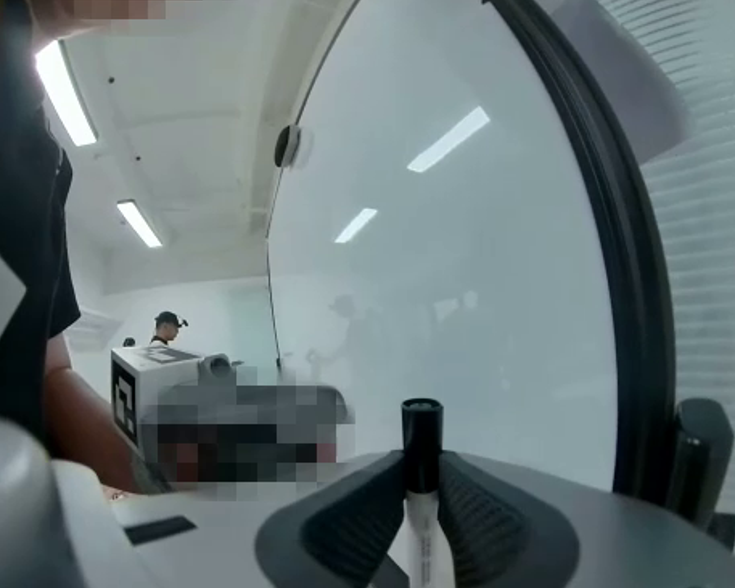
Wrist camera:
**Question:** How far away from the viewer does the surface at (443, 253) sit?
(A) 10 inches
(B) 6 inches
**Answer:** B

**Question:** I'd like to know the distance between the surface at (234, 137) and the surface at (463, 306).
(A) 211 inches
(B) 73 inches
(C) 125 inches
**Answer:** C

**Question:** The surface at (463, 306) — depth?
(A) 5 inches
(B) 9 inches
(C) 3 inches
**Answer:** A

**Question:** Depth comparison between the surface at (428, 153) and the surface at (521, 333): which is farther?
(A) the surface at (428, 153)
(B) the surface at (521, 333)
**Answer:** A

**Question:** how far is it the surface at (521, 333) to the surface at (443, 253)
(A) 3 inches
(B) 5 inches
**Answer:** A

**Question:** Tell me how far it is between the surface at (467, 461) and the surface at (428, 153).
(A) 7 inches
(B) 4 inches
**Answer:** A

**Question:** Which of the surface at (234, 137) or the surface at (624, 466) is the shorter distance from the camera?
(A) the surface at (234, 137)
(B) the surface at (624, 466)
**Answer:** B

